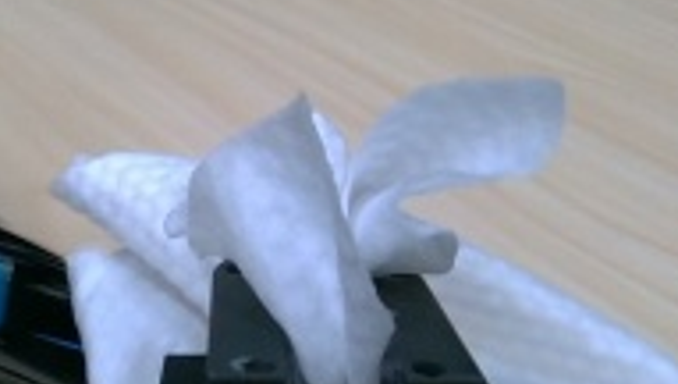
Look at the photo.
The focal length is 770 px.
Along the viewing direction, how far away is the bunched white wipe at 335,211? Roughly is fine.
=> 3in
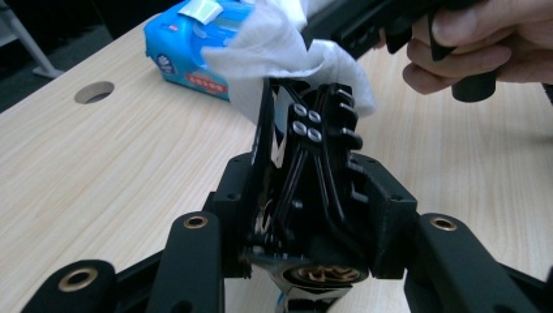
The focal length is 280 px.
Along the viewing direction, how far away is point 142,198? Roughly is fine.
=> 10in
